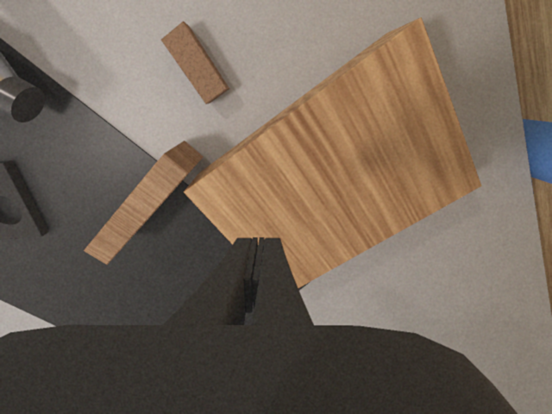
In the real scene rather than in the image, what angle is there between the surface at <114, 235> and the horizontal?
about 0 degrees
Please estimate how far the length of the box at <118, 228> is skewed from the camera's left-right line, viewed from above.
about 45 degrees
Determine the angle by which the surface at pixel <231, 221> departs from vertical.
about 90 degrees
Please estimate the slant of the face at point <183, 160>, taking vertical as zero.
about 0 degrees
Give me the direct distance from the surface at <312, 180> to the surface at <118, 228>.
about 16.6 centimetres
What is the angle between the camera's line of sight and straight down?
about 25 degrees
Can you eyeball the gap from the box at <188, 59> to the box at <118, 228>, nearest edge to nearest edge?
about 4.1 centimetres
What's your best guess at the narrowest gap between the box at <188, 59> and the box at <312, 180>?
about 4.1 centimetres
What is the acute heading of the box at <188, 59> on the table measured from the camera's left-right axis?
about 58 degrees
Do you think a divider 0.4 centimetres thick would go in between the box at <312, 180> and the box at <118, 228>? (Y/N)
Y
